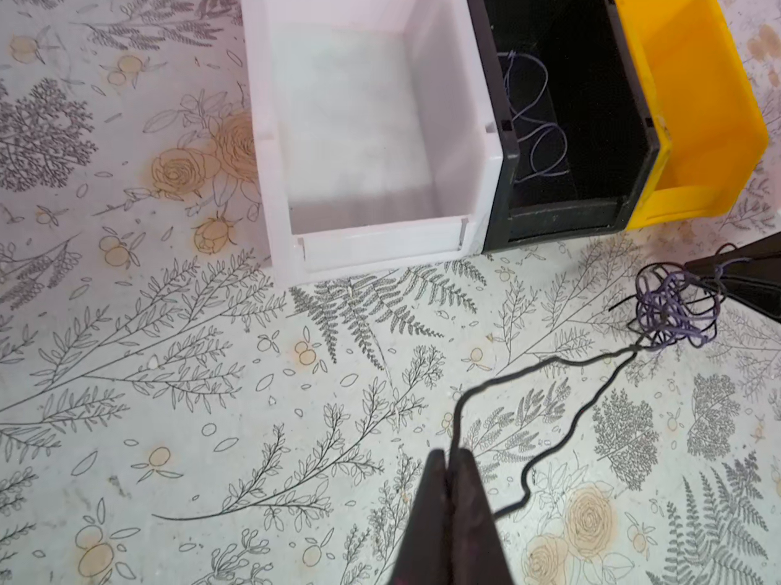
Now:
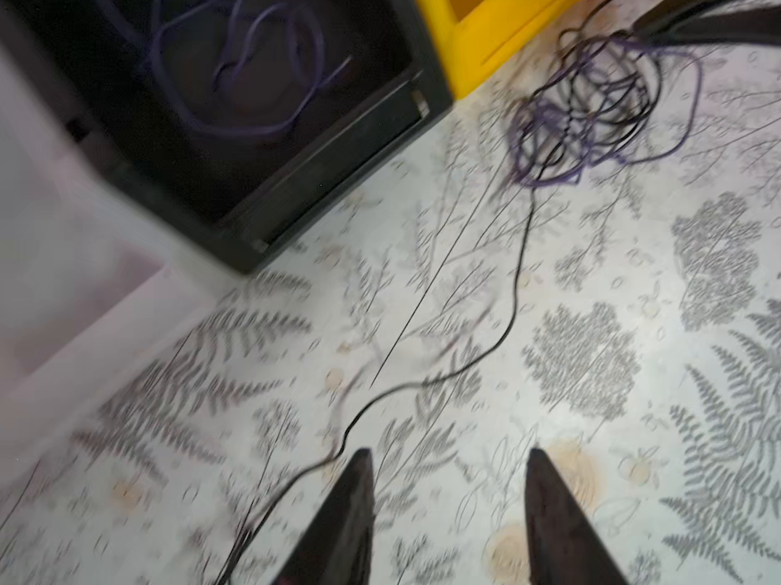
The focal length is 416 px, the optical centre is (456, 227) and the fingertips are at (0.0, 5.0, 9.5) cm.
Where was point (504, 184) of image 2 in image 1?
[615, 294]
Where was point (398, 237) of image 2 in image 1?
[547, 287]
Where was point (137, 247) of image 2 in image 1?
[476, 196]
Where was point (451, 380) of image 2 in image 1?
[546, 400]
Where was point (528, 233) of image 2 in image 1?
[619, 332]
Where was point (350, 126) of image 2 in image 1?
[580, 206]
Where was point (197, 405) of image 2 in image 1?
[383, 318]
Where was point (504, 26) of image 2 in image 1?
[661, 207]
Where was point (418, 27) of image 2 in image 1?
[642, 181]
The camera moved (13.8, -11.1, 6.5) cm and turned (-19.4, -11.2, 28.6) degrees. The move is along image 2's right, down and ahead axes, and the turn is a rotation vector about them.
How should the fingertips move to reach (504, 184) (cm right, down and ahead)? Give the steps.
Same point in image 1: (615, 294)
Lens distortion: small
Corrected for the turn = (615, 294) rotated by (19.4, 11.2, -28.6) degrees = (700, 37)
Shift in x = 700 - 504 = 196 px
Pixels from centre = 700 - 456 = 244 px
Depth = (focal length × move right - pixels from centre × move ahead) / shift = (416 × 13.8 - 244 × 6.5) / 196 = (5740.8 - 1586) / 196 = 4154.8 / 196 = 21.2 cm
Right of the camera ≈ 2.5 cm
Down from the camera ≈ -2.0 cm
Offset = (right, down, depth) - fingertips = (2.5, -2.0, 21.2) - (0.0, 5.0, 9.5) = (2.5, -7.0, 11.7) cm
Between the fingers? no
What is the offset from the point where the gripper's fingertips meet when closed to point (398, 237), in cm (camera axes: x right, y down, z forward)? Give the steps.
Same point in image 1: (547, 287)
Lens distortion: small
Corrected for the turn = (547, 287) rotated by (19.4, 11.2, -28.6) degrees = (622, 71)
Shift in x = 622 - 398 = 224 px
Pixels from centre = 622 - 456 = 166 px
Depth = (focal length × move right - pixels from centre × move ahead) / shift = (416 × 13.8 - 166 × 6.5) / 224 = (5740.8 - 1079) / 224 = 4661.8 / 224 = 20.8 cm
Right of the camera = (x - centre x) × depth / focal length = (398 - 456) × 20.8 / 416 = -2.9 cm
Down from the camera = (y - centre y) × depth / focal length = (237 - 227) × 20.8 / 416 = 0.5 cm
Offset = (right, down, depth) - fingertips = (-2.9, 0.5, 20.8) - (0.0, 5.0, 9.5) = (-2.9, -4.5, 11.3) cm
Between the fingers? no
